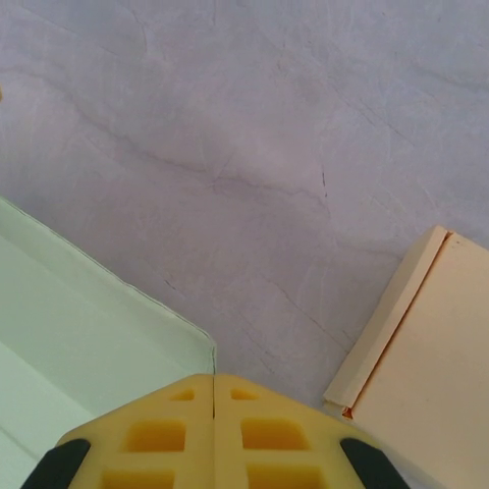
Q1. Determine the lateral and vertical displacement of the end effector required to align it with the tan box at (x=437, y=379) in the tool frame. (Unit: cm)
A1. Right by 9.7 centimeters; down by 5.4 centimeters

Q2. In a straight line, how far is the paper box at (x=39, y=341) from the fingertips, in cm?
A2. 15.3 centimeters

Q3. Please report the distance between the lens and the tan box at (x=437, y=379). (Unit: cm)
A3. 17.1 centimeters

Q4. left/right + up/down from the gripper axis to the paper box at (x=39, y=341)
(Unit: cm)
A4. Left by 9.2 centimeters; down by 6.9 centimeters

